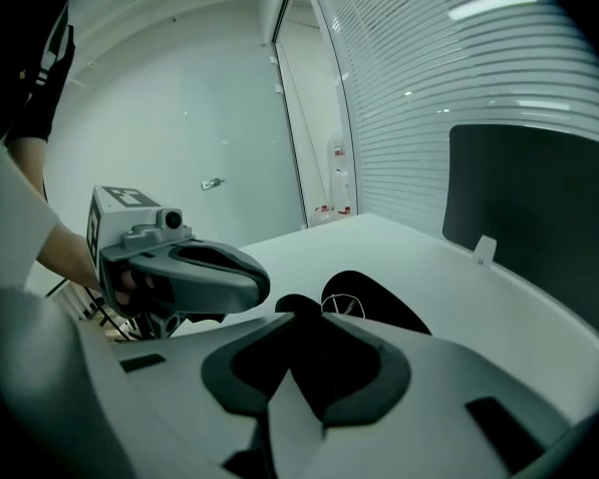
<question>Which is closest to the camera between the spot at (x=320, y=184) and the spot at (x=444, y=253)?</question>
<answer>It's the spot at (x=444, y=253).</answer>
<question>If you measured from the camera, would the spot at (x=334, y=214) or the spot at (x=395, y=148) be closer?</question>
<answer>The spot at (x=395, y=148).</answer>
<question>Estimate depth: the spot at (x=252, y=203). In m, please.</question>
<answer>1.35 m.</answer>
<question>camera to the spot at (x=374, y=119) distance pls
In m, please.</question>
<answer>About 0.36 m.</answer>
